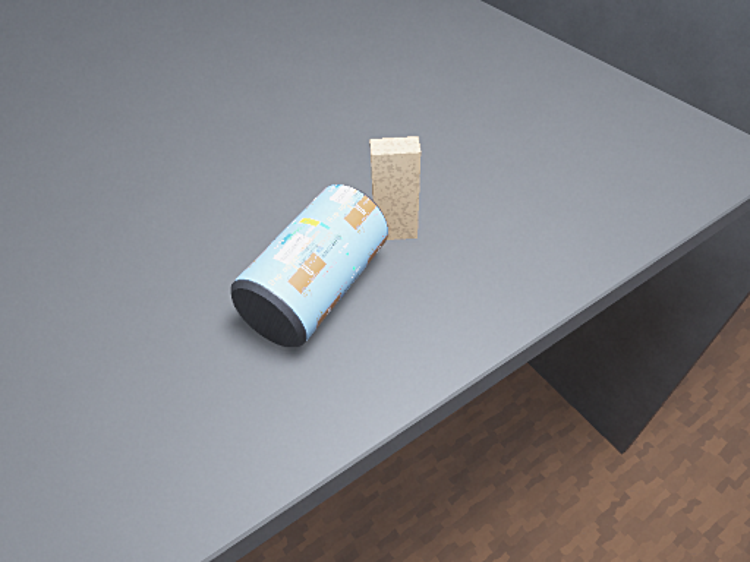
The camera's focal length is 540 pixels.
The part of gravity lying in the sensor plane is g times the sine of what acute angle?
40°.

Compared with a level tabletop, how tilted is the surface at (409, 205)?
90°.

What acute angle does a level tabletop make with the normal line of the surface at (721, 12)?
0°.

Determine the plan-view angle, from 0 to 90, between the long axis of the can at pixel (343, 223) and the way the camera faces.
33°.

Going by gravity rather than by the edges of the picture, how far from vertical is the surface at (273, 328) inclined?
0°.

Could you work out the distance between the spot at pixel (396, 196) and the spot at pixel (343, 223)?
0.060 m.

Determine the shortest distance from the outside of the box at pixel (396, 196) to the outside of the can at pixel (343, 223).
0.009 m.

